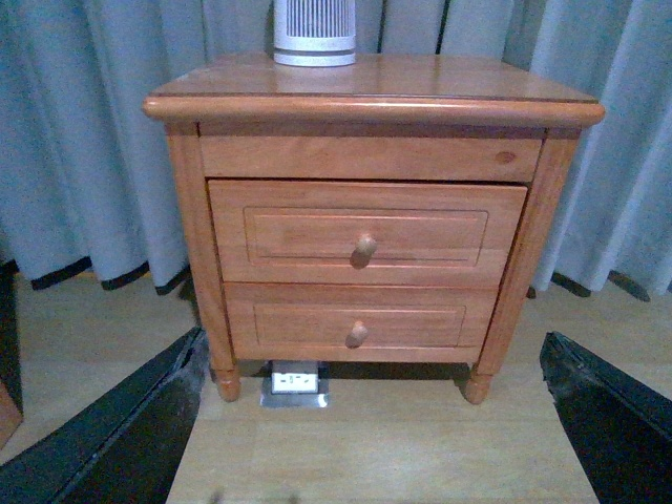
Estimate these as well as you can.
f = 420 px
Pixel [478, 368] or pixel [174, 123]: which one is nearer the camera? Use a full sentence.
Answer: Of pixel [174, 123] and pixel [478, 368], the one nearer the lens is pixel [174, 123].
The nightstand seen at [368, 108] vs pixel [39, 225], which is nearer the lens? Use a full sentence.
Answer: The nightstand seen at [368, 108] and pixel [39, 225] differ in depth, and the closer of them is the nightstand seen at [368, 108].
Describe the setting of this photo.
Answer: It is an indoor room with a pale floor and long blue curtains along the back.
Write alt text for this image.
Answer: A wooden nightstand with two round-knobbed drawers stands in front of blue curtains, with dark gripper fingers at the lower edges of the view.
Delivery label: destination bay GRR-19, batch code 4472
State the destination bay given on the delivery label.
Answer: The destination bay is GRR-19.
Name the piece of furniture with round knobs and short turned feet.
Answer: A wooden nightstand
